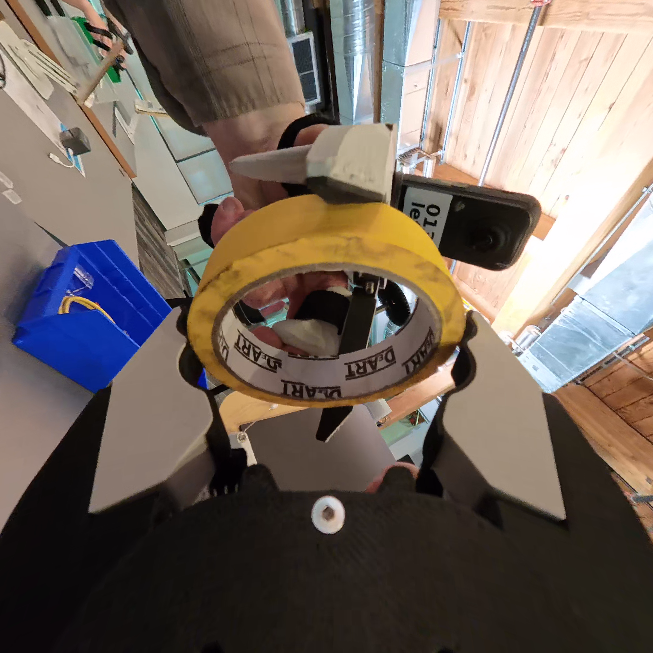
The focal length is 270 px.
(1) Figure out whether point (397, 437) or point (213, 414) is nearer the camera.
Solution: Point (213, 414).
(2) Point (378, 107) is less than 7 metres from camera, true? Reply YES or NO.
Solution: YES.
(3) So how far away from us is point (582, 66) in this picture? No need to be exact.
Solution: About 1.7 metres.
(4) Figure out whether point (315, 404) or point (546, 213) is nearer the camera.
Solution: Point (315, 404).
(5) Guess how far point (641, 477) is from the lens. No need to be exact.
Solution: About 2.2 metres.
